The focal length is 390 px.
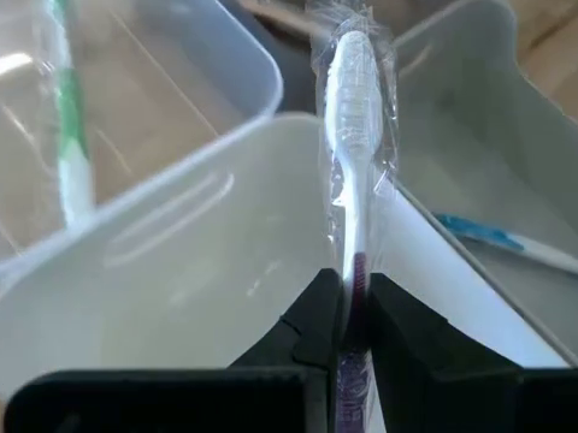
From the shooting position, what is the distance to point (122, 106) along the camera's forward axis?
27.6cm

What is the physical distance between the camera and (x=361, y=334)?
93mm

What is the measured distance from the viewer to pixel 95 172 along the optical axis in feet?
0.818

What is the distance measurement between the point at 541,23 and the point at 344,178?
1.375 ft

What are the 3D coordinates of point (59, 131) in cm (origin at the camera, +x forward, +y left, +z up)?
(25.3, 14.3, 5.3)

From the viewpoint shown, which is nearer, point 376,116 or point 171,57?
point 376,116

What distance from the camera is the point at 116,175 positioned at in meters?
0.252

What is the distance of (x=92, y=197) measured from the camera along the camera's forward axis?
9.44 inches

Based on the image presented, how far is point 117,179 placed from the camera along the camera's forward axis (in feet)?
0.822

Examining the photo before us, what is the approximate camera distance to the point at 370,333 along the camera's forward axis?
0.091 meters

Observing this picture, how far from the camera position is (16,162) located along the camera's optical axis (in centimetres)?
23.9

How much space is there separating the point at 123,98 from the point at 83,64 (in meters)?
0.034

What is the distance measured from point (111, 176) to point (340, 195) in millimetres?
190

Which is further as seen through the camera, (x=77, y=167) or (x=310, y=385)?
(x=77, y=167)

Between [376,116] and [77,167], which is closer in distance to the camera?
[376,116]

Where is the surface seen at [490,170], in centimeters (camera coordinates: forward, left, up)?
(31.6, -16.9, 3.9)

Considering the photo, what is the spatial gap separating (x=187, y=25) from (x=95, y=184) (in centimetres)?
14.3
